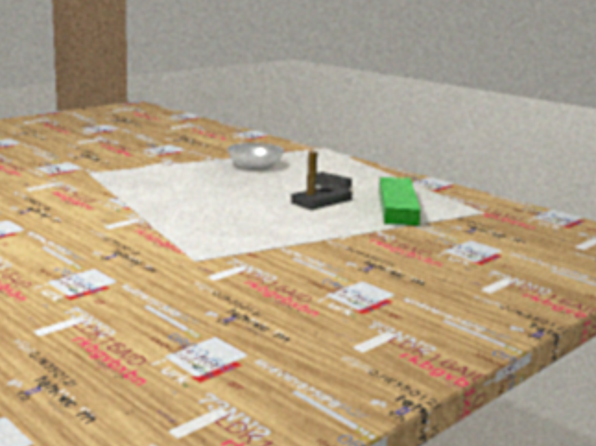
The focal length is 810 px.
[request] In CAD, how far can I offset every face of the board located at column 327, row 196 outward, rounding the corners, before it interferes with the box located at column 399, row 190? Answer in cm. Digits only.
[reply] 3.5
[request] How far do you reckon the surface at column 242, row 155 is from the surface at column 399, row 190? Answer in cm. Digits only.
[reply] 24.3
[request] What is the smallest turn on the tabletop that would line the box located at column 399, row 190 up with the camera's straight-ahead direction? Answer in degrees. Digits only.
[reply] 2
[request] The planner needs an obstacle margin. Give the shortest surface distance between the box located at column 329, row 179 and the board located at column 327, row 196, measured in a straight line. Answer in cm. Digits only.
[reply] 1.9
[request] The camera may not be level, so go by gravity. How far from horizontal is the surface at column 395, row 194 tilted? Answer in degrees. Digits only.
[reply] 0
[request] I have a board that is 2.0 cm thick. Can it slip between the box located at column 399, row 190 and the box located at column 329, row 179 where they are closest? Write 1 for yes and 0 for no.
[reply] 1
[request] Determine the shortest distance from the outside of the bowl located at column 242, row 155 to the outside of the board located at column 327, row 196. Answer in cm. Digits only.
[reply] 11.9
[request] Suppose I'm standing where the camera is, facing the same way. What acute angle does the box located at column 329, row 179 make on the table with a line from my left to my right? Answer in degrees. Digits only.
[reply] 34
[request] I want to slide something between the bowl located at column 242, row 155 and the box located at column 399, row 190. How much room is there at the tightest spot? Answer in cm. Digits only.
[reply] 15.7
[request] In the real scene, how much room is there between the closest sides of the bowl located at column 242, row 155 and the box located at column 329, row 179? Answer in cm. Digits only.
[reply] 7.3
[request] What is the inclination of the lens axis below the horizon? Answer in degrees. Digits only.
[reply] 19
